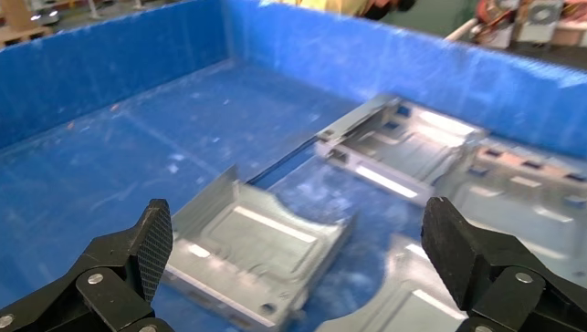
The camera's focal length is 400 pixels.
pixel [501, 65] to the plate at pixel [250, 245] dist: 26cm
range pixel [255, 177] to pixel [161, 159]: 9cm
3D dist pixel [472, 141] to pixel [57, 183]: 37cm
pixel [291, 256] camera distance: 28cm
